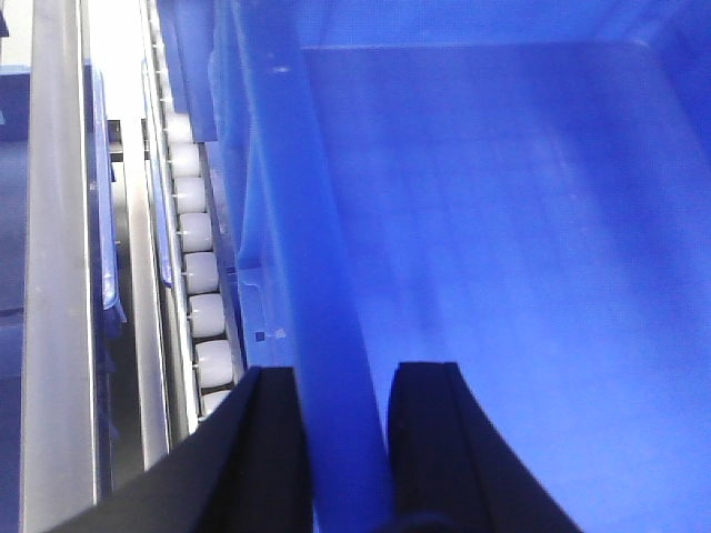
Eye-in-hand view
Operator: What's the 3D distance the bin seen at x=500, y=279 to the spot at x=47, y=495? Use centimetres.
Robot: 26.9 centimetres
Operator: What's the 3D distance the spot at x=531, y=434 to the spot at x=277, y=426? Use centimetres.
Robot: 22.5 centimetres
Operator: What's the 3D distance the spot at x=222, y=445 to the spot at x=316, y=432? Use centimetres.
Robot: 1.9 centimetres
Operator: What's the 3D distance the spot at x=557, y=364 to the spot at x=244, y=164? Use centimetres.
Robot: 19.5 centimetres
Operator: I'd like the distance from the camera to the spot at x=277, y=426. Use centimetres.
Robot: 9.3 centimetres
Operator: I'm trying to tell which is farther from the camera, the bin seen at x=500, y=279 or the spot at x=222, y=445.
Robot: the bin seen at x=500, y=279
